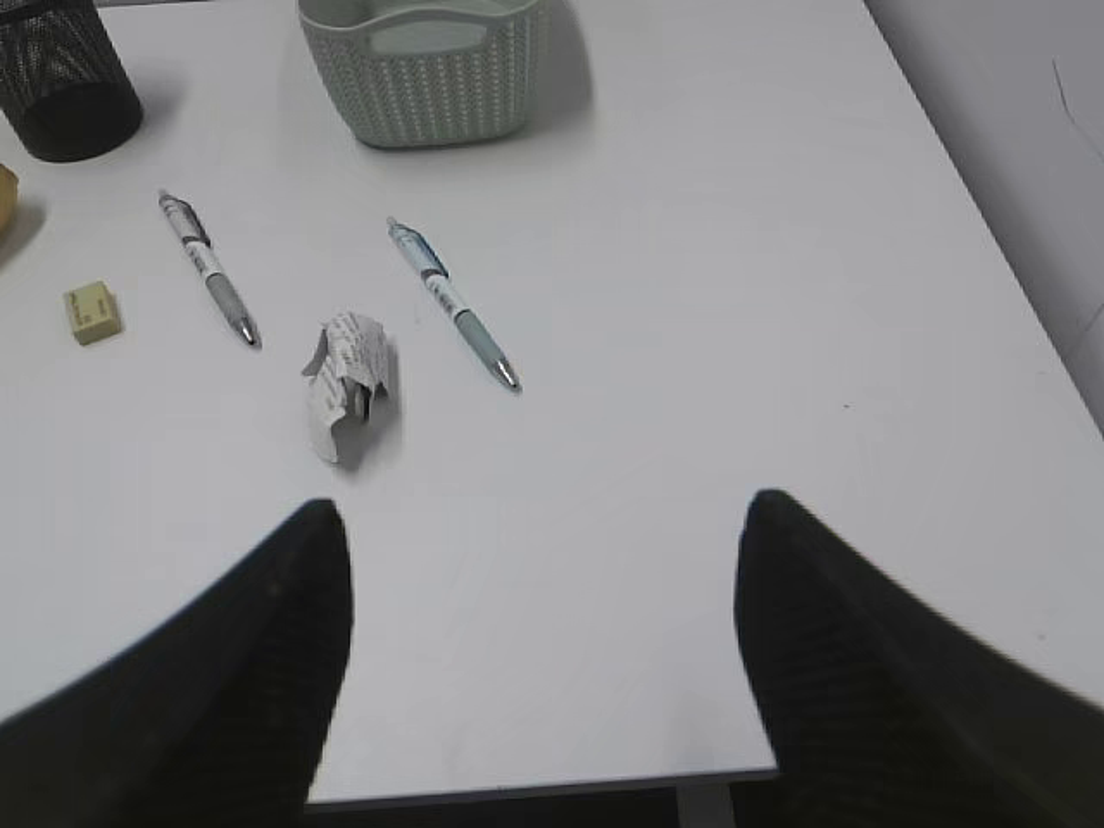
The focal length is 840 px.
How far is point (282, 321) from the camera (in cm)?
45.3
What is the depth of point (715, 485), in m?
0.385
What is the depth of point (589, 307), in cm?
45.2
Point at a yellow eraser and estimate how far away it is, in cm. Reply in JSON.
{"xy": [94, 314], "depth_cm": 44.7}
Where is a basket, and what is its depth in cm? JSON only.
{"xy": [423, 73], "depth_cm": 48.7}
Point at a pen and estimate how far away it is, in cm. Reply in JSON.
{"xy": [411, 242], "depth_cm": 48.1}
